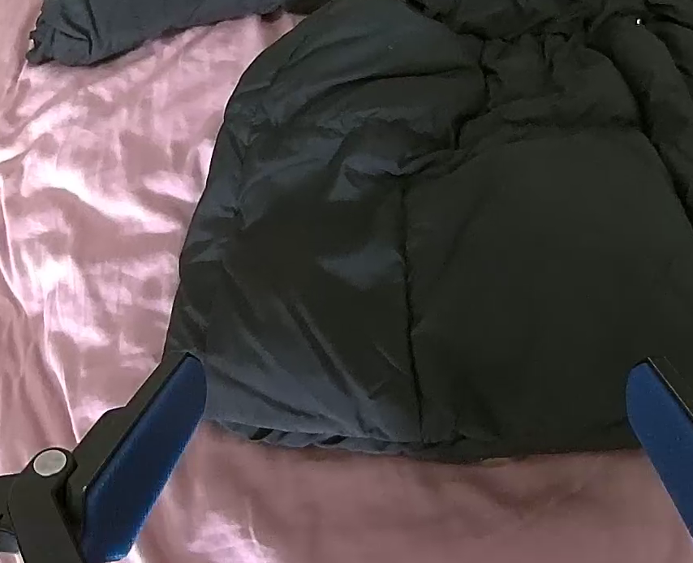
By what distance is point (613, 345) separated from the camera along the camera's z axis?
19.9cm

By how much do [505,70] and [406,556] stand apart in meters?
0.332

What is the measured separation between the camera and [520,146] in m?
0.254

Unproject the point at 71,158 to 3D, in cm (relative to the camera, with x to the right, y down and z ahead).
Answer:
(-23.5, -9.3, 36.7)

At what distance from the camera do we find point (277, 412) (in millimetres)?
241

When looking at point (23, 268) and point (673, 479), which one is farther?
point (23, 268)

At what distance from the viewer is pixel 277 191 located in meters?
0.283

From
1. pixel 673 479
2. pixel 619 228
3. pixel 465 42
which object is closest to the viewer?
pixel 673 479

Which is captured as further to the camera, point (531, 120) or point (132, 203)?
point (132, 203)

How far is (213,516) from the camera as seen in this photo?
24.7 cm

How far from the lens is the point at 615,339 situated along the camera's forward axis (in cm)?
19.9

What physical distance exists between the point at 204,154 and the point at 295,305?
16.8 centimetres

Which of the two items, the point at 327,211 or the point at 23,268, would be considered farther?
the point at 23,268

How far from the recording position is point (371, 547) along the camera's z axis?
0.234 meters

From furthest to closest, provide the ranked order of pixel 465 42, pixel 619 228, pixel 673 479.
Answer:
pixel 465 42 → pixel 619 228 → pixel 673 479

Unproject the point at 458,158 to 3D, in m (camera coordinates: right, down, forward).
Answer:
(0.063, -0.069, 0.270)

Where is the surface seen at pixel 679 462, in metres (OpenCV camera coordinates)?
(0.062, 0.038, 0.077)

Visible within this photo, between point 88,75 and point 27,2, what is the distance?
0.794ft

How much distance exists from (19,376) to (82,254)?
11.2 centimetres

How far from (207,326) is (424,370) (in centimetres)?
11.8

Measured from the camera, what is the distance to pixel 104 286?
32.6cm

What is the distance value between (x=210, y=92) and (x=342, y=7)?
0.420 ft

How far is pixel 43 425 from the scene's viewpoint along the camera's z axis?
305mm
